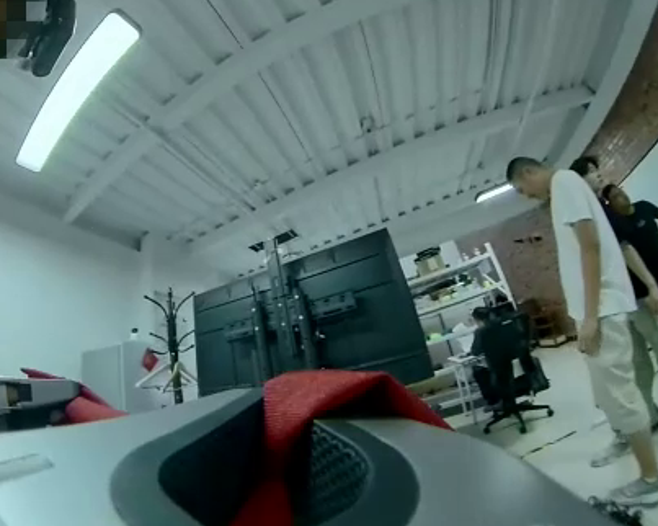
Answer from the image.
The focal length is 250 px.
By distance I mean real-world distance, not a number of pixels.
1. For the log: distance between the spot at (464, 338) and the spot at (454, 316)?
~1.33 m
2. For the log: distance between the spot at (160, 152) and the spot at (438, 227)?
~3.71 m
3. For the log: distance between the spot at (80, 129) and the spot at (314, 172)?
~2.03 m
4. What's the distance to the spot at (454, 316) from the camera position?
~3.93 m
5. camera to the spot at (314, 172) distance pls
~2.38 m
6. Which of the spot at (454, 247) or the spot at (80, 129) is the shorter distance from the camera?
The spot at (80, 129)
